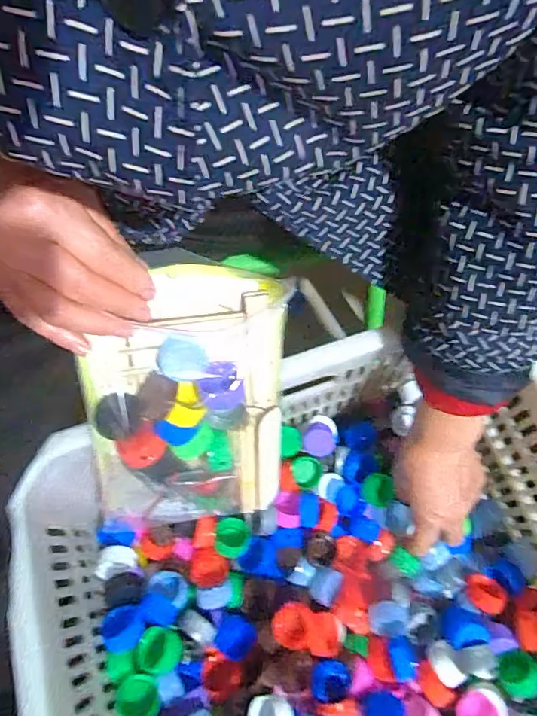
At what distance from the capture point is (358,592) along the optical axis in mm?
444

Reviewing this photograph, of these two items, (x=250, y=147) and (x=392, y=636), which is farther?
(x=392, y=636)

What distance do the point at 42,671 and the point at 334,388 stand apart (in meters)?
0.304

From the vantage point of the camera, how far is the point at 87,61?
0.161m

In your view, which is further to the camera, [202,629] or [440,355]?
[202,629]

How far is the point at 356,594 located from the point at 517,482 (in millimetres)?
182

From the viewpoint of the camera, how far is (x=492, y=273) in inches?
11.16

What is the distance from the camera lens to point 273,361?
36.0cm

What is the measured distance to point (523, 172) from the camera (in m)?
0.242

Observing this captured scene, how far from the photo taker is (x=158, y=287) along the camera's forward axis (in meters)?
0.321

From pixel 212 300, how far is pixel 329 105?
0.175m

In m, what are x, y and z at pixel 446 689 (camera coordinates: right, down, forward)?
(0.148, 0.274, 0.401)

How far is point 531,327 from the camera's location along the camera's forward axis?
0.991 ft

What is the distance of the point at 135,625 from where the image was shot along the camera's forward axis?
411 millimetres

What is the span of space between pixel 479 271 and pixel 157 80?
209 millimetres

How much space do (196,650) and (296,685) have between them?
0.286 ft

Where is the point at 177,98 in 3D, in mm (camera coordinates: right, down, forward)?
(-30, -86, 163)

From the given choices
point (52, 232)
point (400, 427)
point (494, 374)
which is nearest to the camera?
point (52, 232)

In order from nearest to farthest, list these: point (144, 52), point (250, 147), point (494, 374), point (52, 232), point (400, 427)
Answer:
1. point (144, 52)
2. point (250, 147)
3. point (52, 232)
4. point (494, 374)
5. point (400, 427)

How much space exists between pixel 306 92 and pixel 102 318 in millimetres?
176

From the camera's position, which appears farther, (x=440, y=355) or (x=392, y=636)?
(x=392, y=636)

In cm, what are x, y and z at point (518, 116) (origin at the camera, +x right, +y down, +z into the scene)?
(12.0, -11.6, 23.0)

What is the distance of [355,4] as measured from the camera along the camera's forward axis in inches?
5.56
